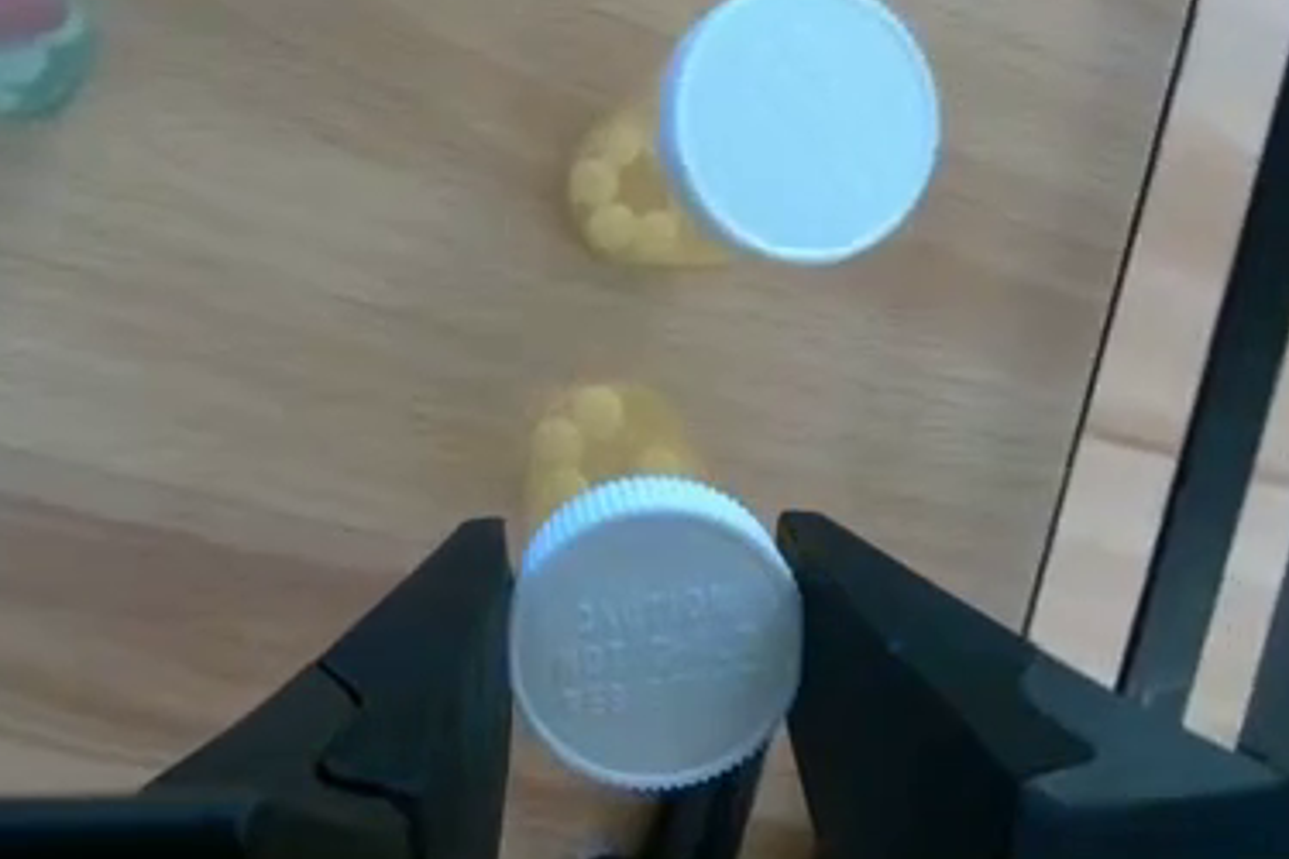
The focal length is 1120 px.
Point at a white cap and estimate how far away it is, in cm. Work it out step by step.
Pixel: (802, 125)
Opposite edges: (661, 120), (936, 120)
Span in pixels = 936 - 661 = 275 px
Real span: about 2.7 cm
Distance from the camera = focal length * real span / span in pixels = 1120 * 2.7 / 275 = 11.0 cm
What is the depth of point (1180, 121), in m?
0.341
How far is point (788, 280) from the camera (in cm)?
16.8
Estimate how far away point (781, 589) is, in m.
0.092
